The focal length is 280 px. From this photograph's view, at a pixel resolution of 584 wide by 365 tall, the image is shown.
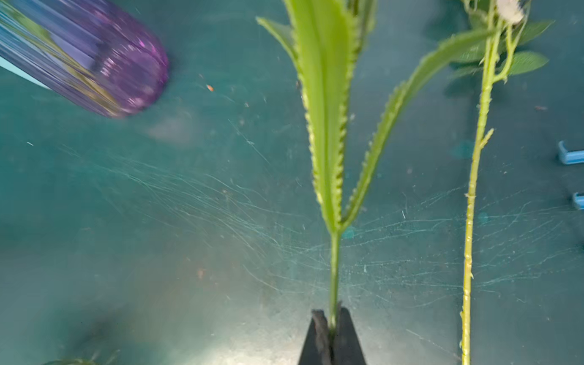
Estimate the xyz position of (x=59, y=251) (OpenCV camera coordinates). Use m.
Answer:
(-0.241, 0.066, 0.333)

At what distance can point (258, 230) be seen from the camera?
268 mm

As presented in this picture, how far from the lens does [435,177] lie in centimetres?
22.8

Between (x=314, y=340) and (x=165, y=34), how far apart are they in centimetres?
37.4

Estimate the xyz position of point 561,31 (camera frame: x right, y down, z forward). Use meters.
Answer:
(0.235, -0.123, 0.217)

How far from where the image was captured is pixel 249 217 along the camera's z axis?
0.898 feet

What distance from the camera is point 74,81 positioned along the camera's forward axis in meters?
0.285

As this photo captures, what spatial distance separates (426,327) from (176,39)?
378 mm

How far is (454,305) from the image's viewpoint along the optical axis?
0.207m

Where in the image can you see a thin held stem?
[334, 262]

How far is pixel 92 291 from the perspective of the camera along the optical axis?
1.016 feet

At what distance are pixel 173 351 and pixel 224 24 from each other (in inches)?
12.41

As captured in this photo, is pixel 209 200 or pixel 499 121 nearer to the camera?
pixel 499 121

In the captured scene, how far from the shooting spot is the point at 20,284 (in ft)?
1.113

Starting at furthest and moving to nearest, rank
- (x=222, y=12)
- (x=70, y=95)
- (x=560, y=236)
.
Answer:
(x=222, y=12)
(x=70, y=95)
(x=560, y=236)

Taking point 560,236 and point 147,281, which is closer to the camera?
point 560,236

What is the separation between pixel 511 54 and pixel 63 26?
37.4 centimetres

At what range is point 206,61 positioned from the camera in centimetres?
32.7
